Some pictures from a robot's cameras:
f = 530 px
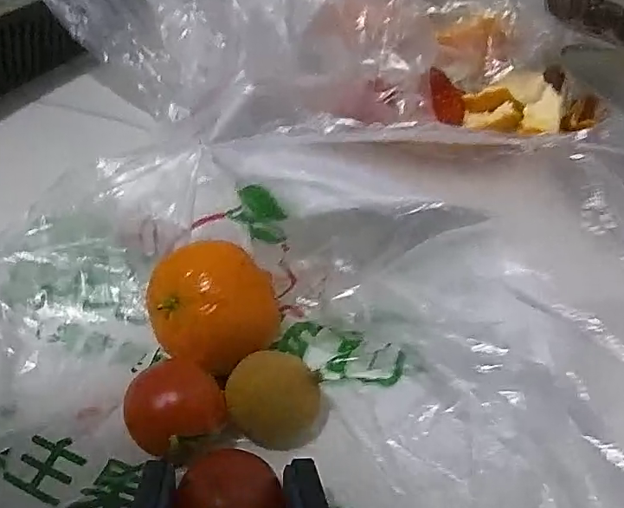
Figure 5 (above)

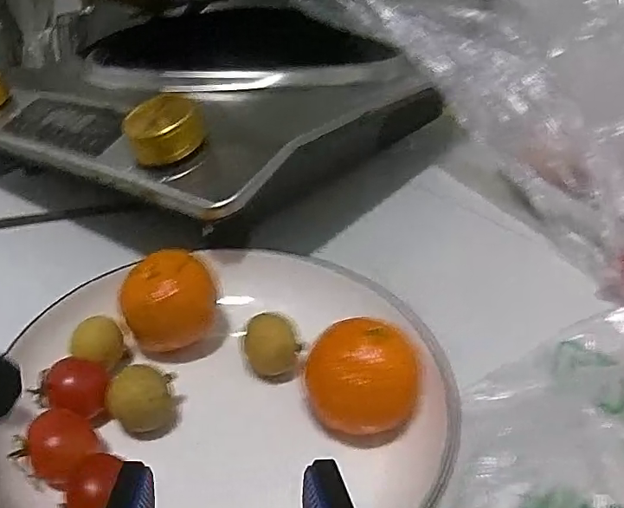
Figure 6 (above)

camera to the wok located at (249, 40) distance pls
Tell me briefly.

It's 38.4cm away.

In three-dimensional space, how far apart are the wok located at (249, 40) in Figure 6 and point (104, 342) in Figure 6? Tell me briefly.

Straight line: 27.1cm.

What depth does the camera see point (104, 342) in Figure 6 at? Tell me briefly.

Maybe 20.7cm.

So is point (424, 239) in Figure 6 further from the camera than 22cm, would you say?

Yes.

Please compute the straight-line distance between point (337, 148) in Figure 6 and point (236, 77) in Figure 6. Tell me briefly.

It comes to 8.1cm.

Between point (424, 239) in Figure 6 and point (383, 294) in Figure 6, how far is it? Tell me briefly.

12.3cm

